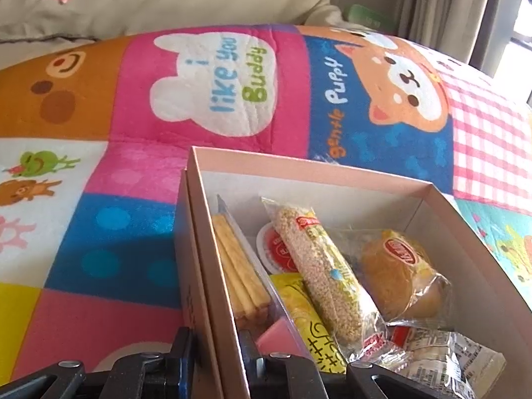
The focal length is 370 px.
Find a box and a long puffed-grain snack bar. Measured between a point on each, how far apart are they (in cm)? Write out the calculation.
Box: pixel (347, 198), depth ~ 24.9 cm
Long puffed-grain snack bar: pixel (344, 306), depth ~ 18.8 cm
Offset in the image plane ~ 7.1 cm
Depth offset = 24.9 - 18.8 = 6.1 cm
Total distance = sqrt(offset in the image plane**2 + depth offset**2) = sqrt(7.1**2 + 6.1**2) = 9.4 cm
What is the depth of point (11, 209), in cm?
24.8
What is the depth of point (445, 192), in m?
0.387
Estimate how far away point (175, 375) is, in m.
0.094
